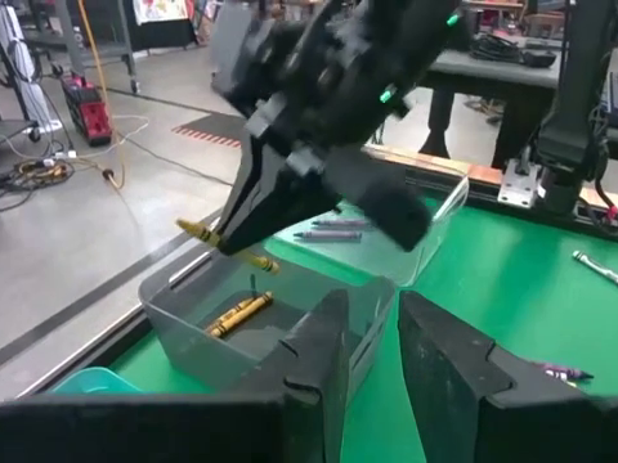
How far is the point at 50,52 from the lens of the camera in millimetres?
3775

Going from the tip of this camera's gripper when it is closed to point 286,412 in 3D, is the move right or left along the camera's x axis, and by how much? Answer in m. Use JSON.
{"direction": "left", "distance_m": 0.019}

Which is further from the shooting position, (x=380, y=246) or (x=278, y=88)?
(x=380, y=246)

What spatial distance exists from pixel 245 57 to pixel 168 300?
0.838ft

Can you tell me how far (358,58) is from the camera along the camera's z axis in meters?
0.232

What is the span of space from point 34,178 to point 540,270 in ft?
9.486

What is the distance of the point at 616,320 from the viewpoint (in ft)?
1.427

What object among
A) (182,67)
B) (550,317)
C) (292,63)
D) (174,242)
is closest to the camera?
(292,63)

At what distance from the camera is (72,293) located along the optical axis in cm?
179.3

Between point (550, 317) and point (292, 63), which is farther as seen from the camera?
point (550, 317)

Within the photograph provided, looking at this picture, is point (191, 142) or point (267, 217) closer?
point (267, 217)

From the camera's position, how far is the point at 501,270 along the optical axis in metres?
0.512

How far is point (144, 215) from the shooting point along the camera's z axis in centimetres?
231.9

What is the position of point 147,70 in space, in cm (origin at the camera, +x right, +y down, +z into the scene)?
(-187.3, -188.0, 498.0)

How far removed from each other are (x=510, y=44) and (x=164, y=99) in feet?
12.125

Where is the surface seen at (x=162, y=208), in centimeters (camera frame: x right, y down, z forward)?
(-80.7, -12.4, 237.2)

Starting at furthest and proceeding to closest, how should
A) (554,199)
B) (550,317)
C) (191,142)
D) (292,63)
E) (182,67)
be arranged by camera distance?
(182,67) → (191,142) → (554,199) → (550,317) → (292,63)

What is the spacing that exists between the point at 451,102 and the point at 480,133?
2.434 feet

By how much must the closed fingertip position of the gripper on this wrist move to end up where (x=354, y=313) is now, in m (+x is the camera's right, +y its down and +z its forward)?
(0.028, 0.061, 0.302)

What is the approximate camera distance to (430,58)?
24.6 centimetres

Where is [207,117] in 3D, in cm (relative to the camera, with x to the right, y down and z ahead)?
(-85.5, -97.0, 362.2)

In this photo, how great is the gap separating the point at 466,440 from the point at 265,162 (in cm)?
21.9

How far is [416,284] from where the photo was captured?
49.0 cm

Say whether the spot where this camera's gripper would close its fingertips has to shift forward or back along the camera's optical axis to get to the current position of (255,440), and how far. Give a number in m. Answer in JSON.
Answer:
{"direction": "back", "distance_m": 0.073}

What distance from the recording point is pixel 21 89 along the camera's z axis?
9.987 ft

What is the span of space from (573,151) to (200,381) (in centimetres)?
52.5

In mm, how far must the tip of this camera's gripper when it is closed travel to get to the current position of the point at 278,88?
154
